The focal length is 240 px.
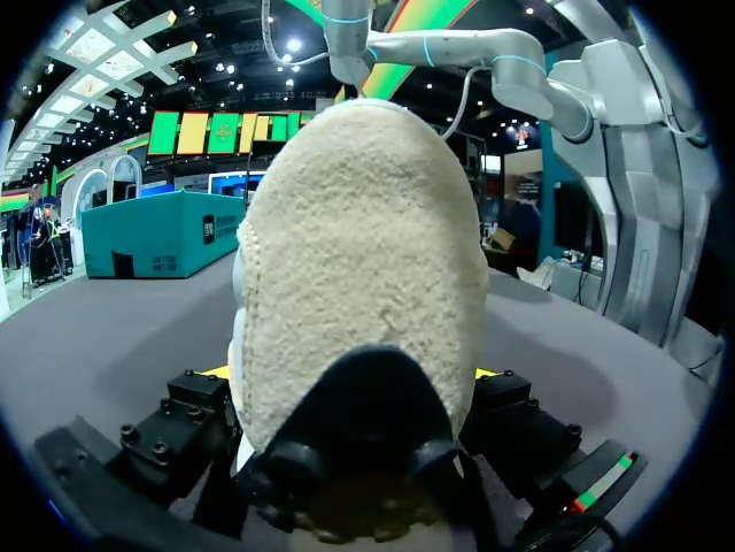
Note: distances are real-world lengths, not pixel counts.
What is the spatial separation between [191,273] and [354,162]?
1.291ft

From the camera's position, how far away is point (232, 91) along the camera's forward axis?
12.369 ft

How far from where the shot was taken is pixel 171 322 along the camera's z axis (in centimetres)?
18.4

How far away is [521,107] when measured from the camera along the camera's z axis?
0.323 meters

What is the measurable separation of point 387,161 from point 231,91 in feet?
20.640

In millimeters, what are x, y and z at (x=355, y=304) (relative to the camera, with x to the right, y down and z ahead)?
(-1, 6, 52)

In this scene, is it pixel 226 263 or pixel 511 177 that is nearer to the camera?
pixel 226 263

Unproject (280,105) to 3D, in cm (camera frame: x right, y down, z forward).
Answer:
(-180.2, -387.0, 433.5)

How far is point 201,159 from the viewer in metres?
4.246

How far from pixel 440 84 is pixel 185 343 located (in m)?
5.684

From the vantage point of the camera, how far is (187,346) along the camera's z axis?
153 mm

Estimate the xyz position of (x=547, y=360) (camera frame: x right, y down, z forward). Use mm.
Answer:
(156, 71, 149)

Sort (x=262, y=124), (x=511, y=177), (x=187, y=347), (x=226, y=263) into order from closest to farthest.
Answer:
(x=187, y=347) → (x=226, y=263) → (x=262, y=124) → (x=511, y=177)

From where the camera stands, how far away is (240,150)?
452.3cm

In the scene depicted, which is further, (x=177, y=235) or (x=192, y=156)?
(x=192, y=156)

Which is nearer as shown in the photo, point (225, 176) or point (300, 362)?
point (300, 362)

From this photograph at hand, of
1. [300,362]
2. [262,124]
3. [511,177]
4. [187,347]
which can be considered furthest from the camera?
[511,177]

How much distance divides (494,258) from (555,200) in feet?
9.096

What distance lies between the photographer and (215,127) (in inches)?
162.82

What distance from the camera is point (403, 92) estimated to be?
4199 millimetres

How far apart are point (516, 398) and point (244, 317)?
0.086 metres

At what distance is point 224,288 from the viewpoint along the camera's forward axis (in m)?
0.295

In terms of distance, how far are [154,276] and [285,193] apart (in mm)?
409
